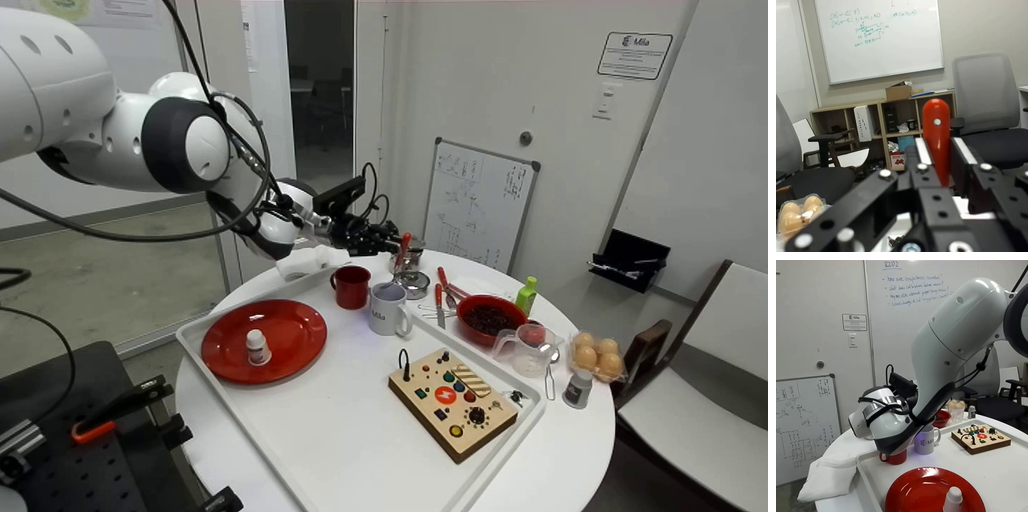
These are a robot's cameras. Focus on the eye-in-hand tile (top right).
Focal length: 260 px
Taking 0.2 m as the threshold, is point (x=986, y=193) beyond it from the camera?
nope

How do point (x=904, y=99) and the spoon near (x=936, y=112) compare, which is closer to the camera?
the spoon near (x=936, y=112)

Compared with point (x=822, y=71), is point (x=956, y=80) farther from the camera?
nope

Depth of point (x=962, y=117) from the viewer? [metres]
approx. 2.18 m

distance from camera to point (x=980, y=91)? [metres]
approx. 2.14 m

Is point (x=869, y=72) less than 2 m away from where the picture was taken?
nope

